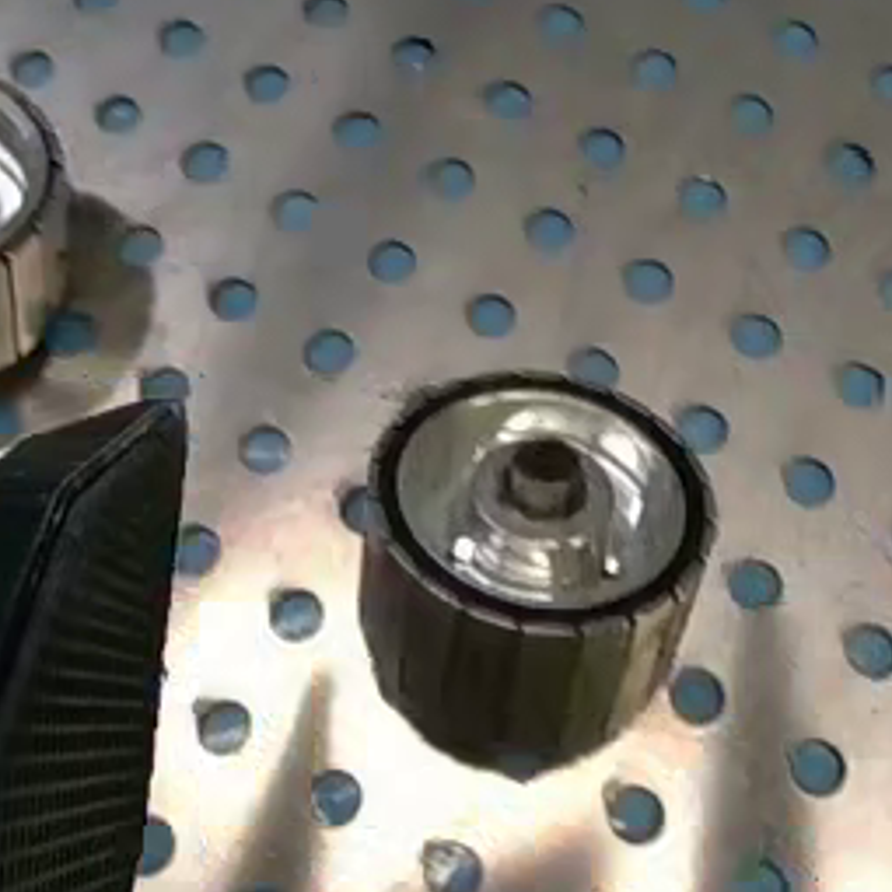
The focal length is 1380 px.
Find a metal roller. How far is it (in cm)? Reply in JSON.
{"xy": [543, 512], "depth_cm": 14.1}
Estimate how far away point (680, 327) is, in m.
0.18
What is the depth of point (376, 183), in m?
0.19
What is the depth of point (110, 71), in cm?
19.9
